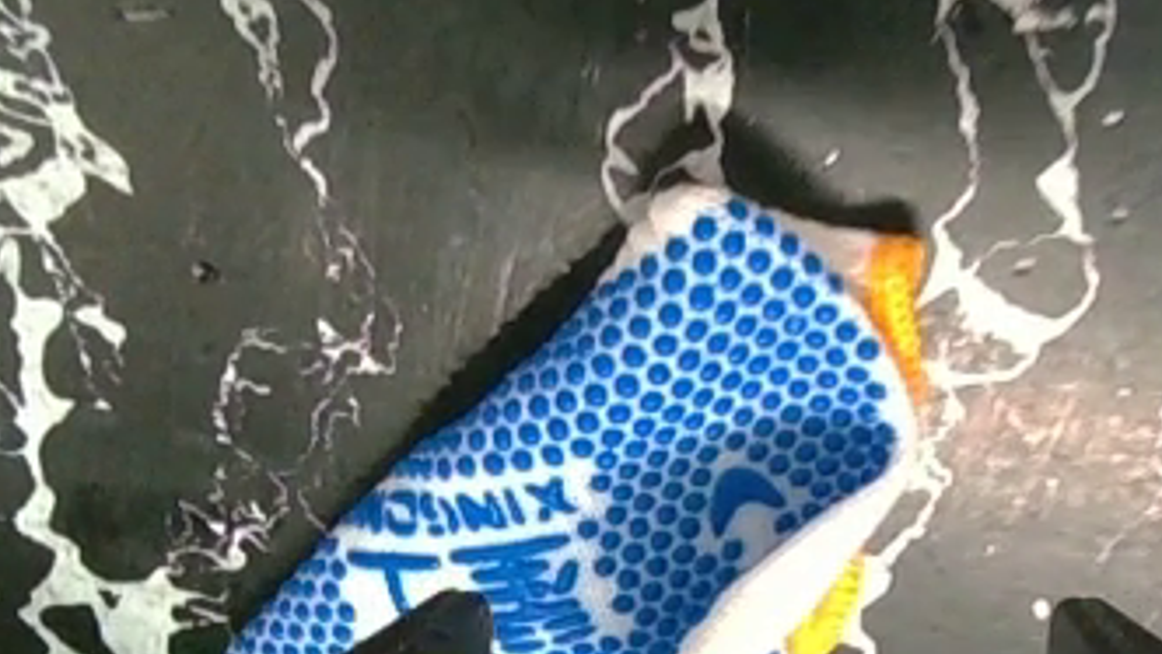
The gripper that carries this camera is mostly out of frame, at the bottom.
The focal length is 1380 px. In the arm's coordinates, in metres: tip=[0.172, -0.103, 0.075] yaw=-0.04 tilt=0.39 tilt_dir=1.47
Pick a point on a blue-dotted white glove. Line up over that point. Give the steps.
Blue-dotted white glove: pixel (680, 473)
Where the gripper would land: (763, 413)
Error right in the image ≈ -0.012 m
Error up in the image ≈ -0.008 m
Image right, in the arm's axes = (cos(yaw), sin(yaw)) = (cos(-0.04), sin(-0.04)) = (0.999, -0.040)
Image up, in the arm's axes = (-sin(yaw), cos(yaw)) = (0.040, 0.999)
Move = error right × image right + error up × image up = -0.012 × (0.999, -0.040) + (-0.008) × (0.040, 0.999) = (-0.012, -0.008) m
Target = tip + move = (0.172, -0.103) + (-0.012, -0.008) = (0.160, -0.111) m
Distance to move = √((-0.012)² + (-0.008)²) = 0.014 m
Lined up already (within 0.02 m)? 0.014 < 0.02, so yes
